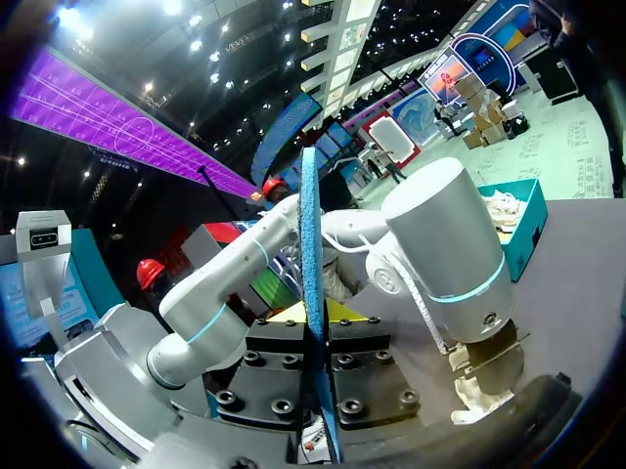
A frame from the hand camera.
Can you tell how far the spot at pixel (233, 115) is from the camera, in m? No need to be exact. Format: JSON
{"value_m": 6.2}
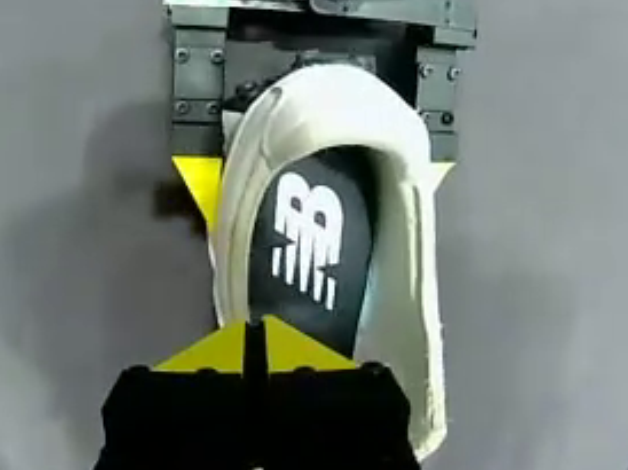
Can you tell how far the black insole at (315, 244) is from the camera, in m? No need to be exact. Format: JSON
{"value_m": 0.2}
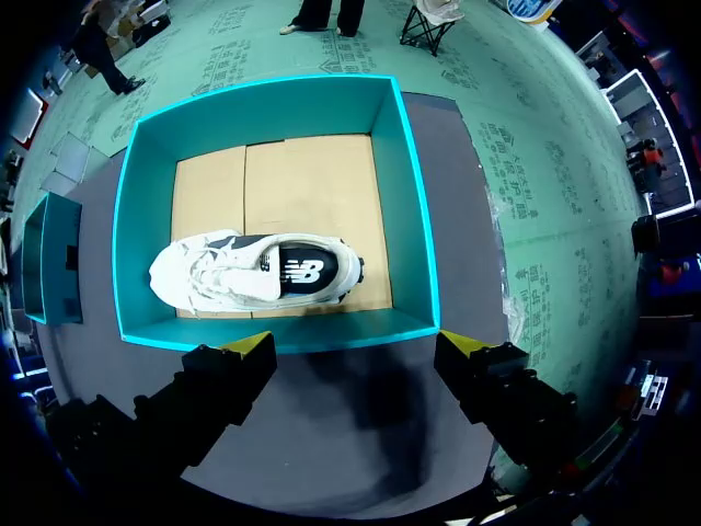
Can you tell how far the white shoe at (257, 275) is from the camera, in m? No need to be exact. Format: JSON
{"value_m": 0.2}
